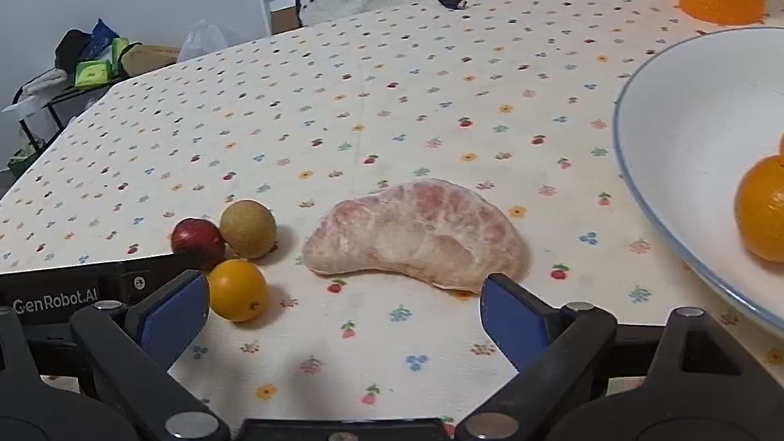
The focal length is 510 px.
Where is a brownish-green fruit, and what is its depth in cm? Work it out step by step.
Pixel: (246, 224)
Edges: (227, 206), (270, 250)
Span in the image = sqrt((270 - 227)^2 + (250 - 206)^2) = 62 px
Real span: about 2.7 cm
Distance from the camera = focal length * real span / span in the image = 510 * 2.7 / 62 = 22.2 cm
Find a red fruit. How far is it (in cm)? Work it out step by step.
Pixel: (197, 236)
Edges: (173, 228), (224, 252)
Span in the image = sqrt((224 - 173)^2 + (252 - 228)^2) = 56 px
Real span: about 2.5 cm
Distance from the camera = focal length * real span / span in the image = 510 * 2.5 / 56 = 22.8 cm
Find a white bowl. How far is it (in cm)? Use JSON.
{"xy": [706, 107], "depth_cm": 19.4}
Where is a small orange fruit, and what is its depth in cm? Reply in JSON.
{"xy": [782, 202], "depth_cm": 11.8}
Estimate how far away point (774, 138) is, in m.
0.174
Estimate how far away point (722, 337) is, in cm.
6.9
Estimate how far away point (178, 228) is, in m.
0.215
